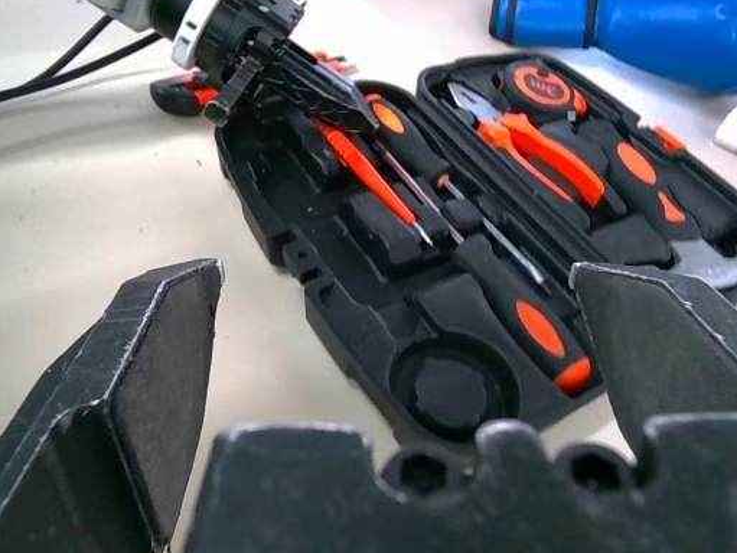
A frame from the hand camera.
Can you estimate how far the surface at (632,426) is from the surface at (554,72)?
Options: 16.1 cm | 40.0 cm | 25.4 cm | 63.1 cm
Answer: 40.0 cm
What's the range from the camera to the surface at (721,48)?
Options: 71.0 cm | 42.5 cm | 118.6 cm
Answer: 42.5 cm
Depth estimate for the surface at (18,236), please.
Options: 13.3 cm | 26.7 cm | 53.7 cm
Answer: 26.7 cm
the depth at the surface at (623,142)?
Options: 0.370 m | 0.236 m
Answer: 0.370 m
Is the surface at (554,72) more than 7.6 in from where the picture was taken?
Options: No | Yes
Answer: Yes
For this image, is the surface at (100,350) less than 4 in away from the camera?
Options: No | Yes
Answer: Yes
